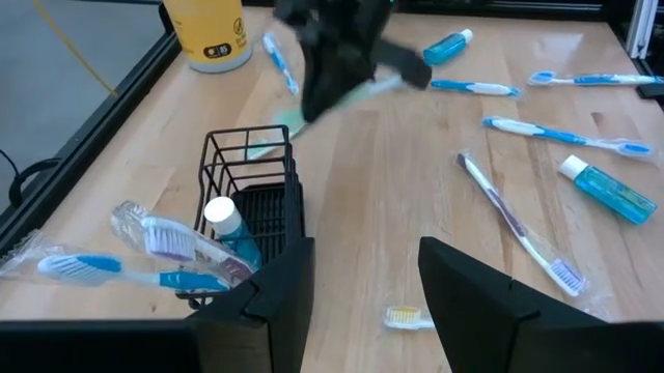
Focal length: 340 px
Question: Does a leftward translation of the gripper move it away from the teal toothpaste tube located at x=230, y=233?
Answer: No.

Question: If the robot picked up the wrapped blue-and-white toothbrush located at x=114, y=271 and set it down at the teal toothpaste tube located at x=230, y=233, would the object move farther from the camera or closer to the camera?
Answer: Farther.

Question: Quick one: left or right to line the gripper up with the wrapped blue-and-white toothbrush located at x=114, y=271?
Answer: Left.

